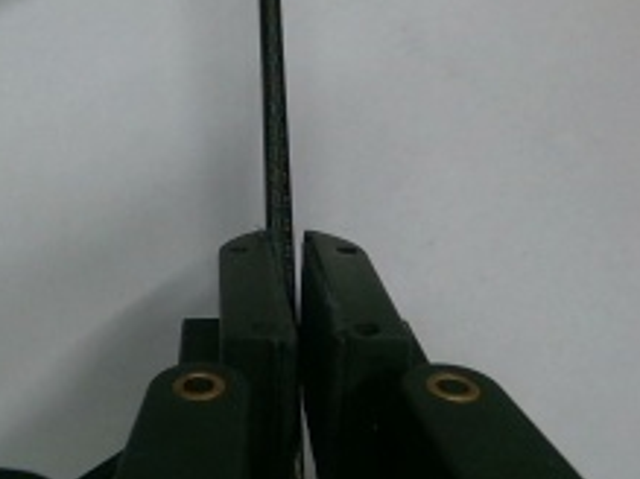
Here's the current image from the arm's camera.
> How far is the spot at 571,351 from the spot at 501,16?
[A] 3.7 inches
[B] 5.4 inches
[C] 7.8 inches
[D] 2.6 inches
[A] 3.7 inches
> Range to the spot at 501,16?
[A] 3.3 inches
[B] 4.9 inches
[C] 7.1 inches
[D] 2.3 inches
[C] 7.1 inches
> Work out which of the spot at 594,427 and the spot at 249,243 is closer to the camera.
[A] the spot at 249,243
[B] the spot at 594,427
[A] the spot at 249,243
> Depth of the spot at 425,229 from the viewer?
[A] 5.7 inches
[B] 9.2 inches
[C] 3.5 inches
[A] 5.7 inches
